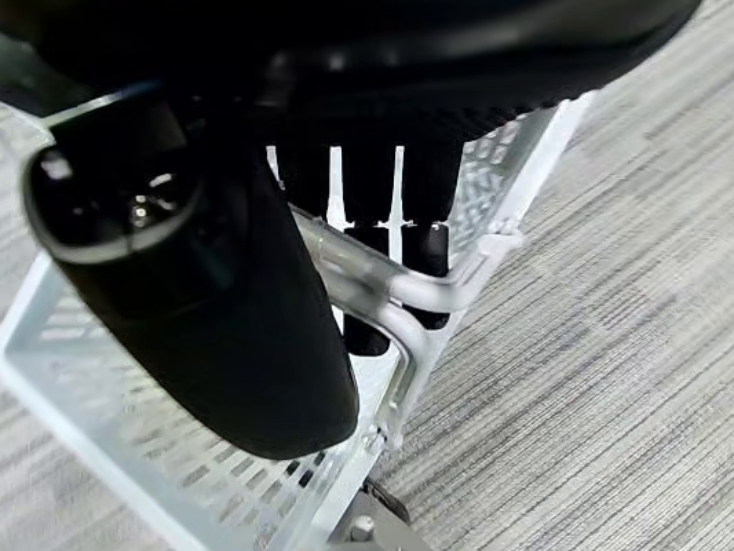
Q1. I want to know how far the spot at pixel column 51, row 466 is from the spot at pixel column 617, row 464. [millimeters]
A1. Approximately 785 millimeters.

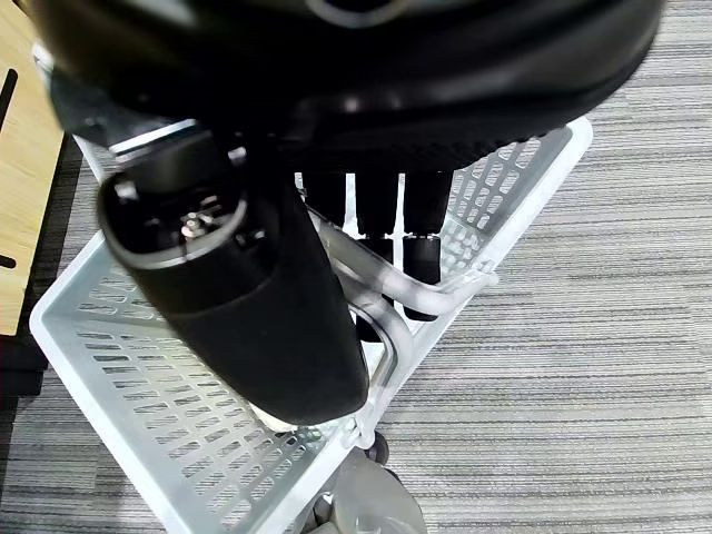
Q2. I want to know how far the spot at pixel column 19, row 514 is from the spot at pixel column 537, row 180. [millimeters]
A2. Approximately 873 millimeters.

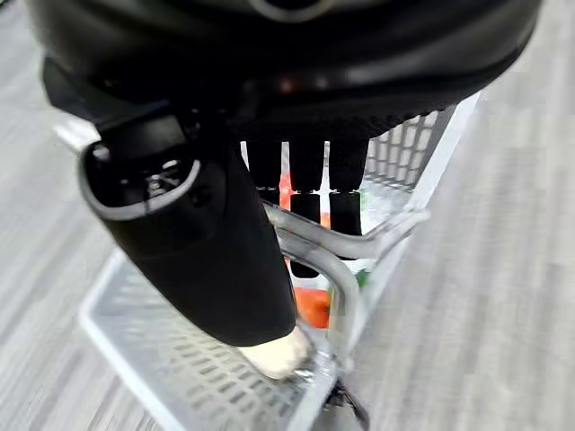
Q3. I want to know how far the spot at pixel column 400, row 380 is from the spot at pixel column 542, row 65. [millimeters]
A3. Approximately 928 millimeters.

